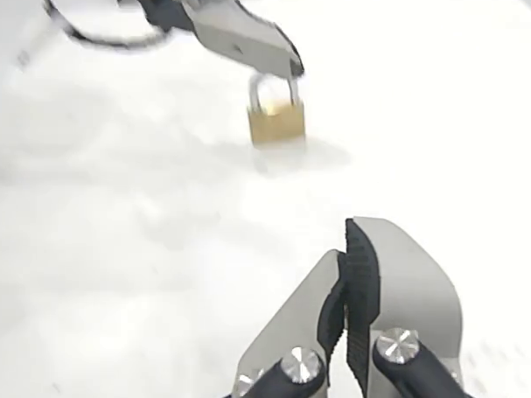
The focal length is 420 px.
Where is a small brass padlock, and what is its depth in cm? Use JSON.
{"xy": [275, 121], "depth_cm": 32.9}
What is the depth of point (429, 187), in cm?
32.1
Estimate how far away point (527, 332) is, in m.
0.24
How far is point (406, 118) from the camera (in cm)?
37.7
